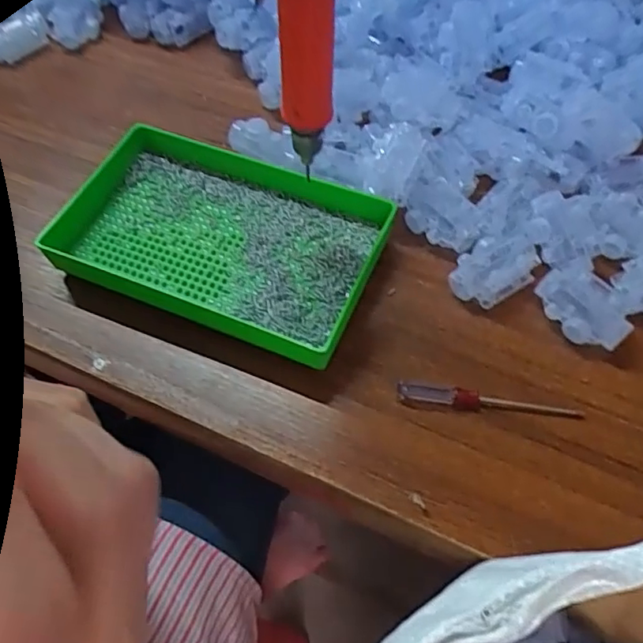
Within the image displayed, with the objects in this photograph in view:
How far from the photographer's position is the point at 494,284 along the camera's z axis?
0.45 meters

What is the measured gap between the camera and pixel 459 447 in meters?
0.40

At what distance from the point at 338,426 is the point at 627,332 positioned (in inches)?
8.72

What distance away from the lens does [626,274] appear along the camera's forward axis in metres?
0.45

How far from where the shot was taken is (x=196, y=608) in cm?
44.6

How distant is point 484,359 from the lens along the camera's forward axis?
43.4 centimetres

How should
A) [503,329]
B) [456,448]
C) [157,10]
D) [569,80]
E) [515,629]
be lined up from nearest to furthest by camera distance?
1. [515,629]
2. [456,448]
3. [503,329]
4. [569,80]
5. [157,10]

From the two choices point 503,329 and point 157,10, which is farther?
point 157,10

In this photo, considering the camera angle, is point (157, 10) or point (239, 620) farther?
point (157, 10)

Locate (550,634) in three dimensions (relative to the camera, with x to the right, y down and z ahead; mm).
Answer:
(131, 180, 339)

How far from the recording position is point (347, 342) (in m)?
0.44

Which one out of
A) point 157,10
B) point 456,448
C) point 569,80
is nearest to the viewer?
point 456,448

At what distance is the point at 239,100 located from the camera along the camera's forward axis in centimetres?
57.1

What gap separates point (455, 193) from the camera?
1.579ft

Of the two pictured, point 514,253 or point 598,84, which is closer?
point 514,253

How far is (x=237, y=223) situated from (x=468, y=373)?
21.8 centimetres

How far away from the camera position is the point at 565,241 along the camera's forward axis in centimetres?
45.9

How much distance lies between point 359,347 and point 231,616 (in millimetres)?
234

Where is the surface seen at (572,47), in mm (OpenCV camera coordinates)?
(222, -242, 521)

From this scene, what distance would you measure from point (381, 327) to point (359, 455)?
103 millimetres

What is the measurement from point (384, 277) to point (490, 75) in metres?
0.24

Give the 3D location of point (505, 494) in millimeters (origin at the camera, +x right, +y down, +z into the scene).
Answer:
(120, 114, 386)

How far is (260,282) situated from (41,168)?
0.803 ft
